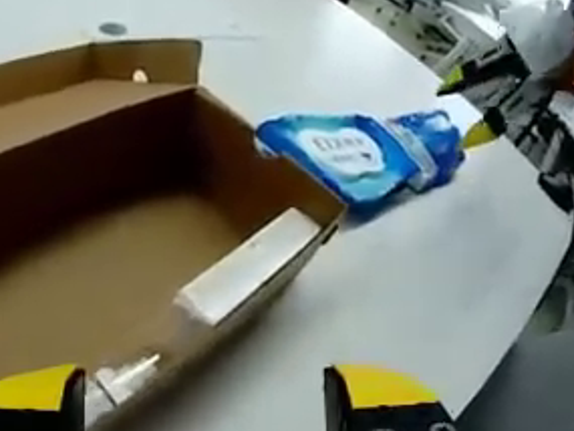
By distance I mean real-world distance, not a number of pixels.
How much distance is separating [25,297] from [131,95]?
16.9 cm

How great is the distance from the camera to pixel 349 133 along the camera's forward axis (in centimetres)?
47.5

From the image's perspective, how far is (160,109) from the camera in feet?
0.992

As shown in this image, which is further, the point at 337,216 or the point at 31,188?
the point at 337,216

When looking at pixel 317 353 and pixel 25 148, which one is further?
pixel 317 353

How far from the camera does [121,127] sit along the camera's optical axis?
0.920 feet

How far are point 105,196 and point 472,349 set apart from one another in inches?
14.35

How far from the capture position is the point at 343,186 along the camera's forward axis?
40.1 cm

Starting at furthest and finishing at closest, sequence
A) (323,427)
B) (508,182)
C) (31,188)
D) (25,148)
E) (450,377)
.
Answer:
(508,182)
(450,377)
(323,427)
(31,188)
(25,148)

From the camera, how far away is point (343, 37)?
815 millimetres

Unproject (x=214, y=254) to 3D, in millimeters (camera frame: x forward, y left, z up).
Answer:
(328, 56, -31)

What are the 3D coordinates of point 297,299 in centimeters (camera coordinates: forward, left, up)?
(33.8, -0.9, -6.7)

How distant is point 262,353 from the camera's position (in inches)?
11.57

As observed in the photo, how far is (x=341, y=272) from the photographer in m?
0.376

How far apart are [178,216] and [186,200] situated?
0.068ft

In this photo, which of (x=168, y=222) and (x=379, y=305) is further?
(x=379, y=305)

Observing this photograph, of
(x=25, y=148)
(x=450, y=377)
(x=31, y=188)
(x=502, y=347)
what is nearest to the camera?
(x=25, y=148)

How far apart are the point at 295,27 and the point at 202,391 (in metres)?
0.688

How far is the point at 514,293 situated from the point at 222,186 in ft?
1.242

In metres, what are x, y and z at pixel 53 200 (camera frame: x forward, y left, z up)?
(0.267, 0.163, 0.009)

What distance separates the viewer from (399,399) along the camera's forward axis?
0.309ft

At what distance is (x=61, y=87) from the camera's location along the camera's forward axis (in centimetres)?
36.3

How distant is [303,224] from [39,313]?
18.8 centimetres
